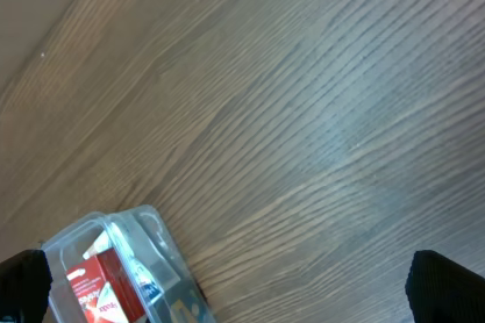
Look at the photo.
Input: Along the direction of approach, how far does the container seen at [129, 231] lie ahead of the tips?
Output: Approximately 11.5 in.
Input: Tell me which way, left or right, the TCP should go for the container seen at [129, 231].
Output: Should be left.
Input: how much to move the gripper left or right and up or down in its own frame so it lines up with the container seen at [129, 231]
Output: You'd move 4.5 in to the left and 8.9 in down.
